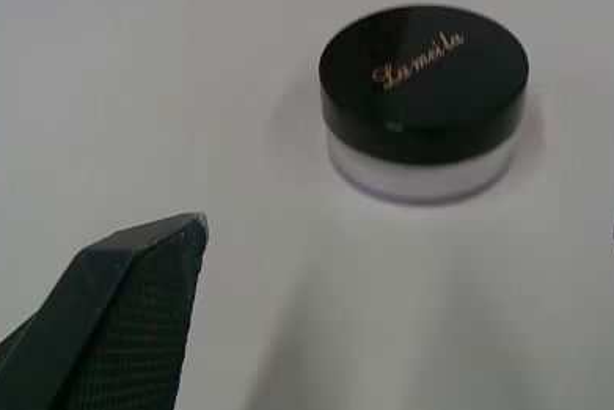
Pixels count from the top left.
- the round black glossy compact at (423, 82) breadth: 4.9 cm
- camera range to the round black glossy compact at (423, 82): 15.2 cm
